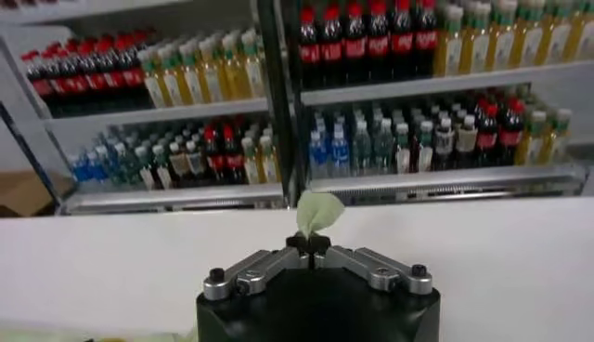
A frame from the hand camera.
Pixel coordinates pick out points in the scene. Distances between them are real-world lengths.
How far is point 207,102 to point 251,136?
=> 19.7 cm
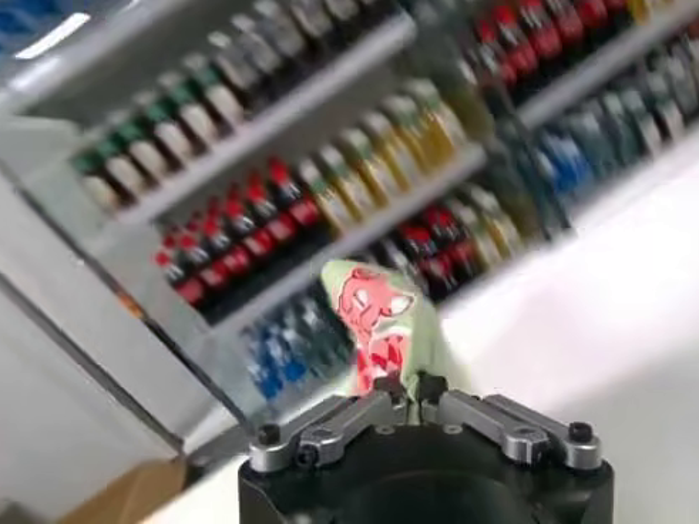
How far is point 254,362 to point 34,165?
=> 71.6 cm
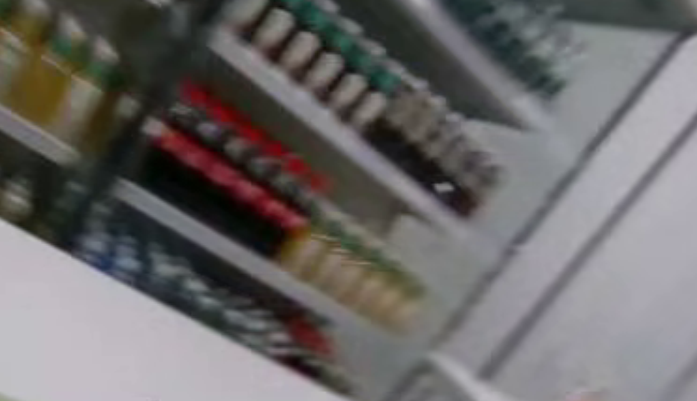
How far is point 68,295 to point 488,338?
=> 258.0 cm
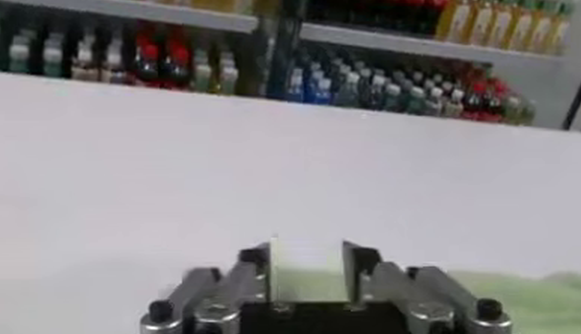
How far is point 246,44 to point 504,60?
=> 77.0 cm
